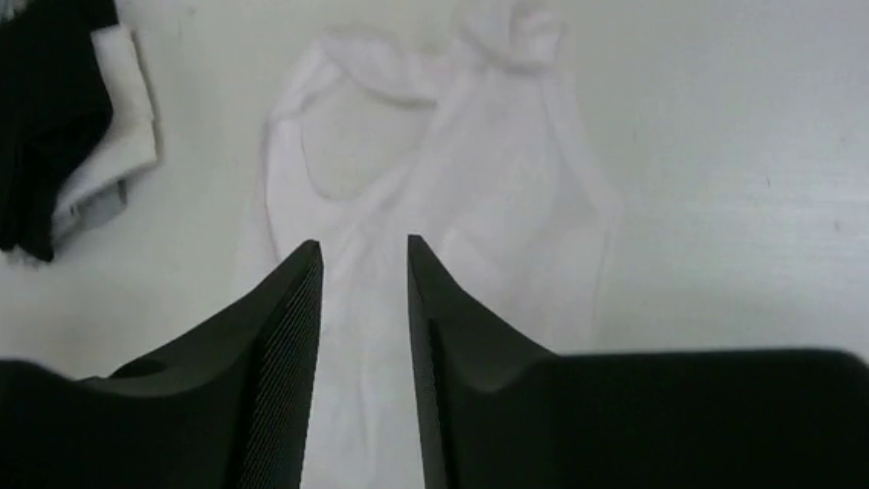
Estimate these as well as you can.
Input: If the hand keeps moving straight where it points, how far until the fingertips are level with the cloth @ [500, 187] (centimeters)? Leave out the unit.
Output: 12.8
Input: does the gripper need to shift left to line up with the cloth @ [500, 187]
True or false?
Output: false
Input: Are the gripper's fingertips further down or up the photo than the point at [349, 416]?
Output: up
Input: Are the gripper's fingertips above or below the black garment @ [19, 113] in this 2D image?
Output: below
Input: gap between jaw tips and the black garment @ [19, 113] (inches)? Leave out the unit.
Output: 16.4
